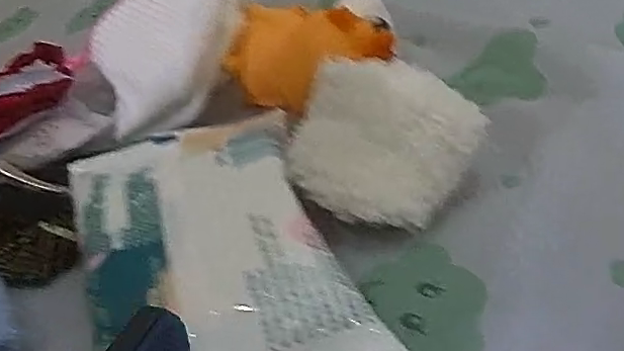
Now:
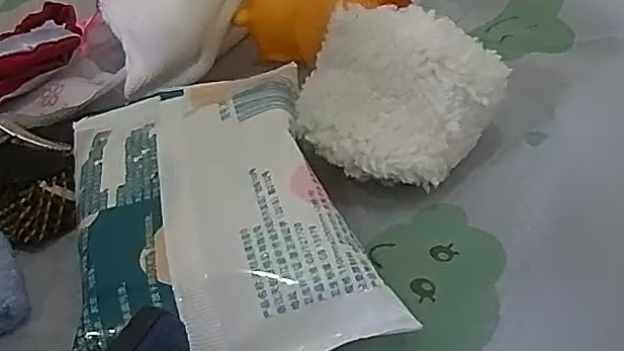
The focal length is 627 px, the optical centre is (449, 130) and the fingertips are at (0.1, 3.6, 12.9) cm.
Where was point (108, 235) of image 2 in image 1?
[115, 276]
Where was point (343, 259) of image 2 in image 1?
[340, 298]
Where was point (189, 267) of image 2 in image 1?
[195, 306]
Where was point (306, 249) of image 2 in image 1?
[306, 288]
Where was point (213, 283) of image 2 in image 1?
[220, 320]
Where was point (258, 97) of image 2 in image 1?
[253, 145]
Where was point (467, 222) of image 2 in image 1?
[450, 260]
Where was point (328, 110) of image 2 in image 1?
[320, 158]
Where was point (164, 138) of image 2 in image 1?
[162, 182]
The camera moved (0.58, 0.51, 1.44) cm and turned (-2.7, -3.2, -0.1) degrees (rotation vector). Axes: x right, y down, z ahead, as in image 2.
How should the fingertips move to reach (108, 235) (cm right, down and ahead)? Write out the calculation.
In image 1: (115, 276)
Lens distortion: noticeable, but triangulation still works here
Without the rotation = (115, 276) rotated by (2.7, 3.2, 0.1) degrees = (161, 241)
Disparity in x = 161 - 108 = 53 px
Pixels from centre = 161 - 449 = -288 px
Depth = (focal length * move right - pixels from centre * move ahead) / disparity = (627 * 0.58 - (-288) * 1.44) / 53 = (363.66 - (-414.72)) / 53 = 778.38 / 53 = 14.7 cm
Right of the camera ≈ -9.0 cm
Down from the camera ≈ 2.8 cm
Offset = (right, down, depth) - fingertips = (-9.0, 2.8, 14.7) - (0.1, 3.6, 12.9) = (-9.1, -0.8, 1.8) cm
Would the fingertips close on that exact spot? no
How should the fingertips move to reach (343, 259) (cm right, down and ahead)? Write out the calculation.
In image 1: (340, 298)
Lens distortion: small
Without the rotation = (340, 298) rotated by (2.7, 3.2, 0.1) degrees = (377, 265)
Disparity in x = 377 - 343 = 34 px
Pixels from centre = 377 - 449 = -72 px
Depth = (focal length * move right - pixels from centre * move ahead) / disparity = (627 * 0.58 - (-72) * 1.44) / 34 = (363.66 - (-103.68)) / 34 = 467.34 / 34 = 13.7 cm
Right of the camera = (x - centre x) * depth / focal length = (343 - 449) * 13.7 / 627 = -2.3 cm
Down from the camera = (y - centre y) * depth / focal length = (259 - 130) * 13.7 / 627 = 2.8 cm
Offset = (right, down, depth) - fingertips = (-2.3, 2.8, 13.7) - (0.1, 3.6, 12.9) = (-2.4, -0.8, 0.8) cm
Would the fingertips close on that exact spot? maybe
